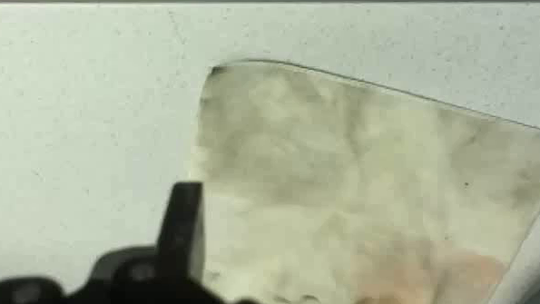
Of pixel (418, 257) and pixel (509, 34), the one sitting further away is pixel (418, 257).
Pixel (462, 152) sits 0.53 m from the camera.
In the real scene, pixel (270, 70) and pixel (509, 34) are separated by 0.18 m, point to point.
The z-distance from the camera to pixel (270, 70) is 0.52 m.
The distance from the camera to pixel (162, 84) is 0.54 m.
